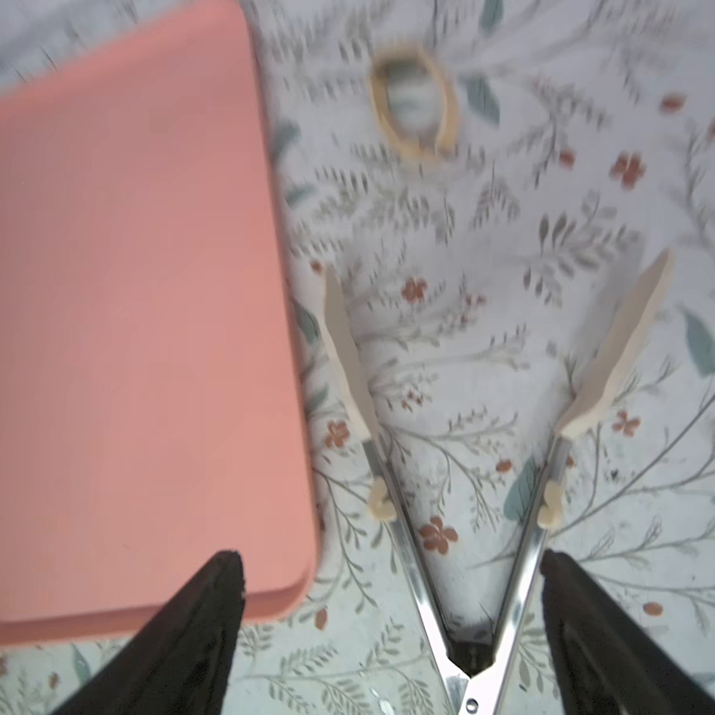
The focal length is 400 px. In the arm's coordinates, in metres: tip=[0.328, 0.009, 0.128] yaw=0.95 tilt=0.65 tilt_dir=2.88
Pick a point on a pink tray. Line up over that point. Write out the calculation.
Pink tray: at (132, 453)
Going straight down, the gripper lands at: (448, 481)
Error right in the image ≈ -0.201 m
Error up in the image ≈ 0.010 m
Image right, in the arm's axes = (cos(yaw), sin(yaw)) = (cos(0.95), sin(0.95)) = (0.582, 0.813)
Image up, in the arm's axes = (-sin(yaw), cos(yaw)) = (-0.813, 0.582)
Move = error right × image right + error up × image up = -0.201 × (0.582, 0.813) + 0.010 × (-0.813, 0.582) = (-0.125, -0.158) m
Goal = tip + move = (0.328, 0.009) + (-0.125, -0.158) = (0.203, -0.149) m
Distance to move = √((-0.125)² + (-0.158)²) = 0.201 m
Lined up before moving (within 0.02 m)? 0.201 ≥ 0.02, so no
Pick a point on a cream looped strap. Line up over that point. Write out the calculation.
Cream looped strap: at (414, 150)
Going straight down, the gripper lands at: (448, 481)
Error right in the image ≈ -0.015 m
Error up in the image ≈ 0.172 m
Image right, in the arm's axes = (cos(yaw), sin(yaw)) = (cos(0.95), sin(0.95)) = (0.582, 0.813)
Image up, in the arm's axes = (-sin(yaw), cos(yaw)) = (-0.813, 0.582)
Move = error right × image right + error up × image up = -0.015 × (0.582, 0.813) + 0.172 × (-0.813, 0.582) = (-0.149, 0.088) m
Goal = tip + move = (0.328, 0.009) + (-0.149, 0.088) = (0.179, 0.097) m
Distance to move = √((-0.149)² + 0.088²) = 0.173 m
Lined up before moving (within 0.02 m)? 0.173 ≥ 0.02, so no
